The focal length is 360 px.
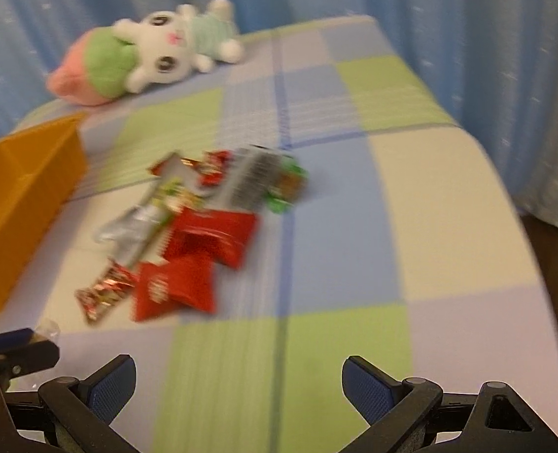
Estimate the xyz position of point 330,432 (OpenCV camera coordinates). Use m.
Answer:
(0.029, 0.104, 0.167)

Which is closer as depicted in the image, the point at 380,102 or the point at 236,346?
the point at 236,346

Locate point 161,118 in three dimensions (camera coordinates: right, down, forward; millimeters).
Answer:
(-147, -143, 448)

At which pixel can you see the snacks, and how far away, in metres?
(191, 237), 0.249 metres

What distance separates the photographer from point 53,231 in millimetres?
349

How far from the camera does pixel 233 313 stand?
0.232m

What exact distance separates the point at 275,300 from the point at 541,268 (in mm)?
1126

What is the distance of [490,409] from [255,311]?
174 mm

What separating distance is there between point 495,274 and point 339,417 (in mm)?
132

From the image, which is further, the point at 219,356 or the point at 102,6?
the point at 102,6

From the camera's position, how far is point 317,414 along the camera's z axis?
0.176m

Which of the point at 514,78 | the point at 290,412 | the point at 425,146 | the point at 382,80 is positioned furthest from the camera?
the point at 514,78

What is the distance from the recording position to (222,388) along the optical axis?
197mm

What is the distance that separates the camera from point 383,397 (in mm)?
95

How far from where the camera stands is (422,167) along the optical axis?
282 mm

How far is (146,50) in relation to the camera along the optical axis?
47.9 centimetres

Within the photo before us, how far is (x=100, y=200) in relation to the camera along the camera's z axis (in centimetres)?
36.0

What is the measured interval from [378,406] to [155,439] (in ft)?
0.492
